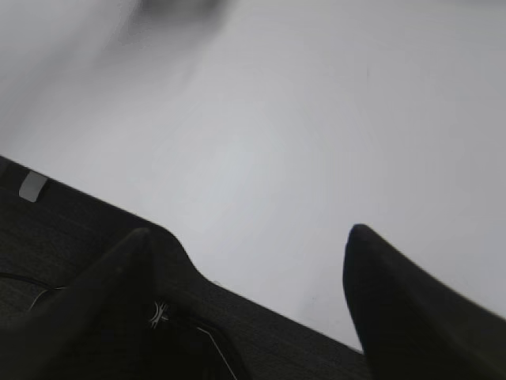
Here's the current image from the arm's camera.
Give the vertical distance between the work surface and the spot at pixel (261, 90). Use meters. about 0.000 m
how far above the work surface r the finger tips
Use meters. about 0.200 m
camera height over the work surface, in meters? about 0.322 m
